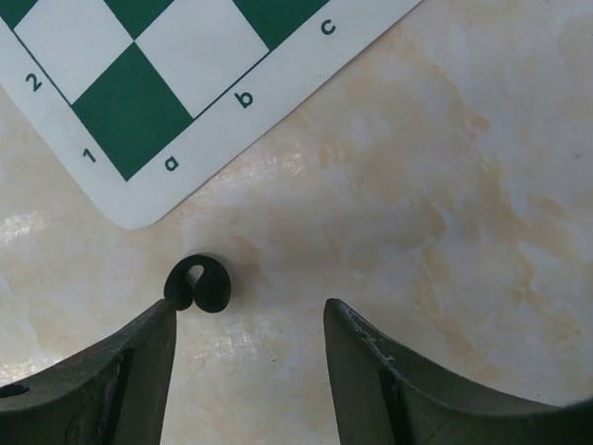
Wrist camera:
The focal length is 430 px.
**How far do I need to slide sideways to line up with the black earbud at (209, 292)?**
0.016 m left

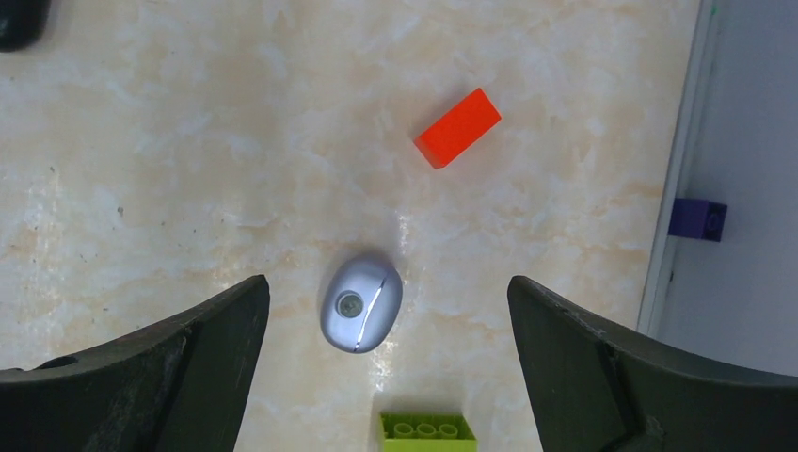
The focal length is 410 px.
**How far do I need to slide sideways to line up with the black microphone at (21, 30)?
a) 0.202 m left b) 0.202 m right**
a

